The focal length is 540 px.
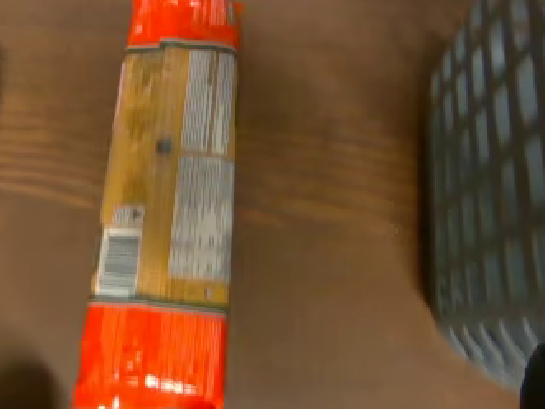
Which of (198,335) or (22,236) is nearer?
(198,335)

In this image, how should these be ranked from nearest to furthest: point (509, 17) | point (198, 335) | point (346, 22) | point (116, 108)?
point (509, 17)
point (198, 335)
point (116, 108)
point (346, 22)

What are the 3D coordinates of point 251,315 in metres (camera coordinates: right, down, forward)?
(-0.016, 0.074, 0.362)

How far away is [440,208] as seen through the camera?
355 mm

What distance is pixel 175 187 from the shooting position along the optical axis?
0.346 metres

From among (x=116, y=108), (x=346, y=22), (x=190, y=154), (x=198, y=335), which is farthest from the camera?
(x=346, y=22)

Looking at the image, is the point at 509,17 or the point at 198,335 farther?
the point at 198,335

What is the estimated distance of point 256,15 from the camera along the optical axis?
43.3 centimetres

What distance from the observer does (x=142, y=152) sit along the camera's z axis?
1.161 ft

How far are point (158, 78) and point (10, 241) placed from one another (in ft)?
0.512

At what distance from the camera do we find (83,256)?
357mm

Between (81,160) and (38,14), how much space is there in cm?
13.8

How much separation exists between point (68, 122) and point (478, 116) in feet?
0.896

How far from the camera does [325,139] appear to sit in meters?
0.408

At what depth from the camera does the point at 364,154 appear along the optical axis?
0.409 m

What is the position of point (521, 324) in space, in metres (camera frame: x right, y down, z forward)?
(0.103, 0.050, 0.250)

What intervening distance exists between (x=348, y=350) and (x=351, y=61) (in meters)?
0.217

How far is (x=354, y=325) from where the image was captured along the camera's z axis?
0.371 m

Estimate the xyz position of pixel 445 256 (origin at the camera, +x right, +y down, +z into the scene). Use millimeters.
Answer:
(102, 31, 349)

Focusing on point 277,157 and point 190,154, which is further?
point 277,157

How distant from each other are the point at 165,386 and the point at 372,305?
0.488ft

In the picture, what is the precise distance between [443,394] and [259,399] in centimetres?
11.7

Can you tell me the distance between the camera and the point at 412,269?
1.273ft
